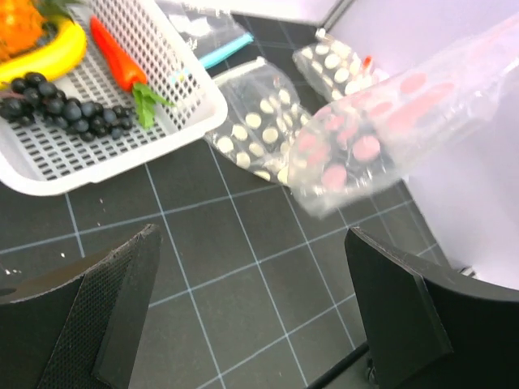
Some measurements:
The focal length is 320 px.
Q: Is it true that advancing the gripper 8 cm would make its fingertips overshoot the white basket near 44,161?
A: no
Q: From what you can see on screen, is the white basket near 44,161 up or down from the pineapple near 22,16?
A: down
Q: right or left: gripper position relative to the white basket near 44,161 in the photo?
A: right
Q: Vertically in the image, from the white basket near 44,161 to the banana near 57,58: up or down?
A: up
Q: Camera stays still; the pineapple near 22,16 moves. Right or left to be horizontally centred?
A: right
